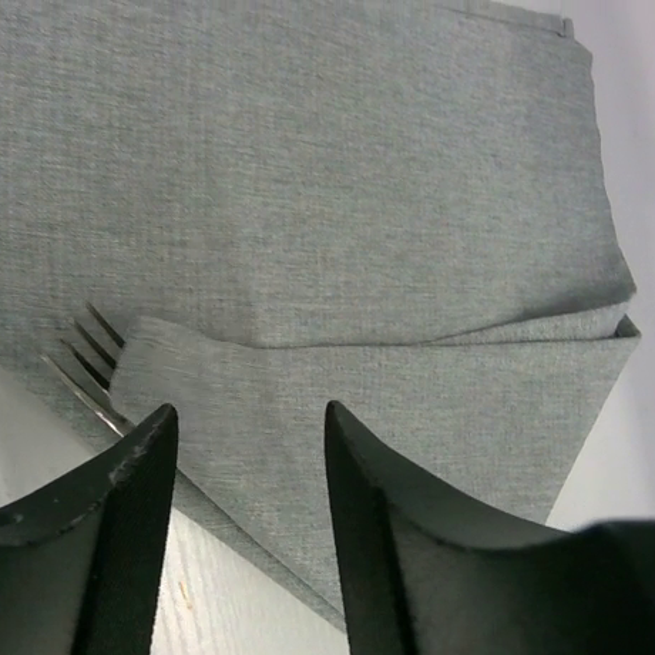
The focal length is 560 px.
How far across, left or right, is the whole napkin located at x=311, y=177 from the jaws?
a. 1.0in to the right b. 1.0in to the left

a

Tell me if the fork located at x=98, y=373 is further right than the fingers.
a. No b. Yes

a

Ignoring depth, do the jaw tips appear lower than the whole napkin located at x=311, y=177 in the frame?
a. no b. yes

b

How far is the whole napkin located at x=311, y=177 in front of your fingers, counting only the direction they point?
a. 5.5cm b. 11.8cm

b

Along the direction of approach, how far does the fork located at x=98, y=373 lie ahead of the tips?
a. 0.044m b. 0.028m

b

